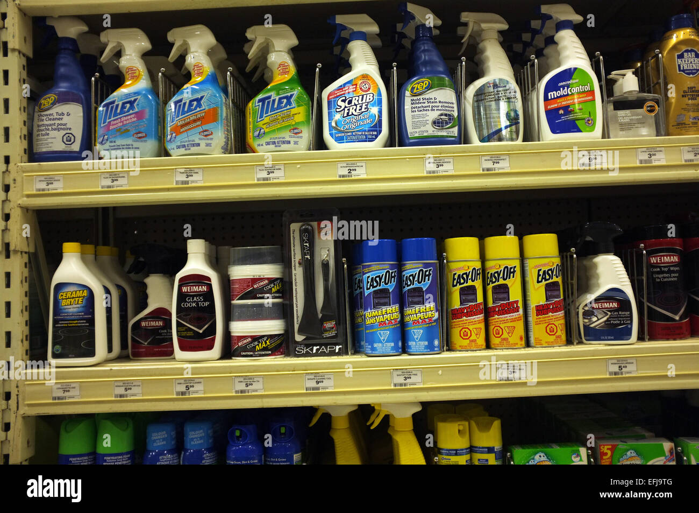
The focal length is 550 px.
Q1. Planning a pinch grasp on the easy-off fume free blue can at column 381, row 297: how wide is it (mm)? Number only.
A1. 67

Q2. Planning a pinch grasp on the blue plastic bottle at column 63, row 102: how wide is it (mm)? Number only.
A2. 101

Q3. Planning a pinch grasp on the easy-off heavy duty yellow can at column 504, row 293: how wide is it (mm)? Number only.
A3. 66

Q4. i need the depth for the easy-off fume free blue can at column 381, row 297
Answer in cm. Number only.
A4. 100.7

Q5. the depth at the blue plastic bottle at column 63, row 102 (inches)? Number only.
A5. 42.0

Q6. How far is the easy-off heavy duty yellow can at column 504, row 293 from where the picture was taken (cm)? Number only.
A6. 102.4

